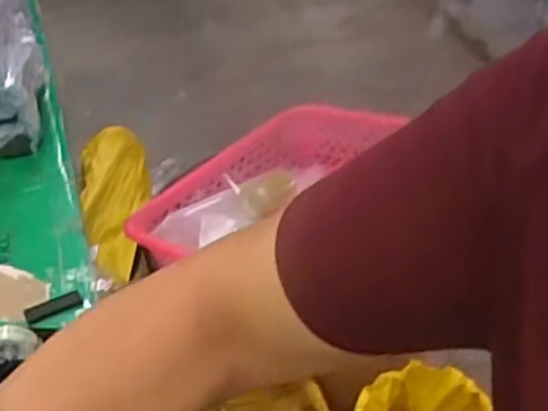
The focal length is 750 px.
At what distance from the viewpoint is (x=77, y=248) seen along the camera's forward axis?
0.677 meters

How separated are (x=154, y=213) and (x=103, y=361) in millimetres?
566

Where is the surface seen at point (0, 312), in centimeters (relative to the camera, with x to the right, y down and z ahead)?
(-22.5, 8.8, 60.4)

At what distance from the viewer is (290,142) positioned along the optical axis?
40.78 inches

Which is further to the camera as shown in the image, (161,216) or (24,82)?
(161,216)

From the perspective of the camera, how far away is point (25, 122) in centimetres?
75.6

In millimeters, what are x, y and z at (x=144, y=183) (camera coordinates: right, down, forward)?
(-222, -38, 1268)

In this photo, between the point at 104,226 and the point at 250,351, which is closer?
the point at 250,351

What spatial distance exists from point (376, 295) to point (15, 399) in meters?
0.179

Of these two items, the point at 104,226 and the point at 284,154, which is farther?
the point at 104,226

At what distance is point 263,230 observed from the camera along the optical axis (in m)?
0.374

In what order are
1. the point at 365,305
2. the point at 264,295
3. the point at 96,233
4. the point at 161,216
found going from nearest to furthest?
the point at 365,305 < the point at 264,295 < the point at 161,216 < the point at 96,233

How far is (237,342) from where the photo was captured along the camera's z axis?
0.372 meters

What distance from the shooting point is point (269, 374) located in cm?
38.5

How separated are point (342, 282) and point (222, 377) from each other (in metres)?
0.094

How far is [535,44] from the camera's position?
266 mm

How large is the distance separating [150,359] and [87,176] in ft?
2.945

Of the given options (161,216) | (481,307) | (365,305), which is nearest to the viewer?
(481,307)

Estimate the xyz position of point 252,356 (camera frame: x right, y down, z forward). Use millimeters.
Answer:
(-11, 76, 378)

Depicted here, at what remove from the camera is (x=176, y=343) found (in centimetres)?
36.1

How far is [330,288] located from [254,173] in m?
0.714

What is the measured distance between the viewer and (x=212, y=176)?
980 mm

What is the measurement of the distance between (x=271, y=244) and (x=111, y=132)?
90.4 centimetres
